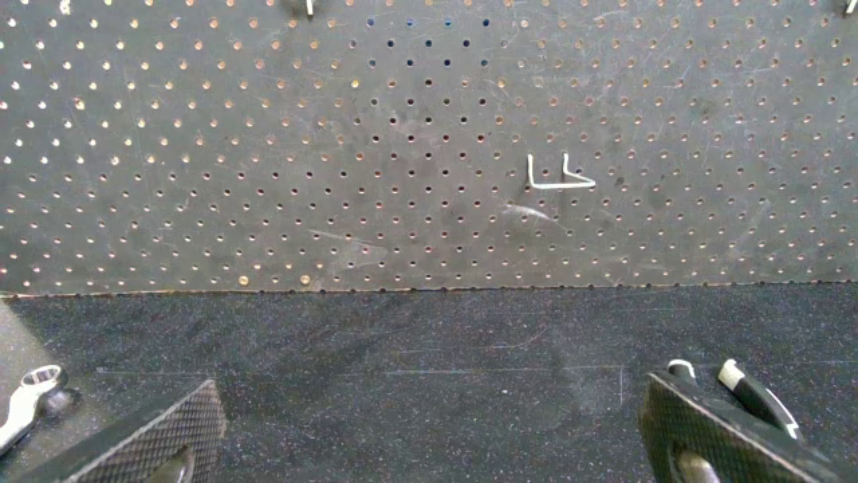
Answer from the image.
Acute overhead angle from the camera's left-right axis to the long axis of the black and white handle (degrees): 77°
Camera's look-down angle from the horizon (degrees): 32°
